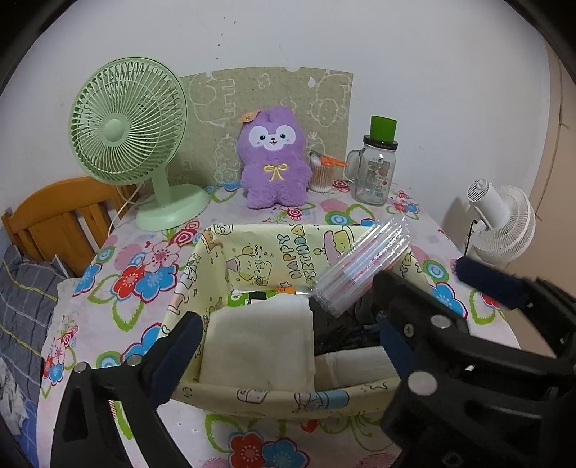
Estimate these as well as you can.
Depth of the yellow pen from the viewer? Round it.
This photo doesn't show any yellow pen.
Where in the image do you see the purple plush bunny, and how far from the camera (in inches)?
(x=275, y=162), 15 inches
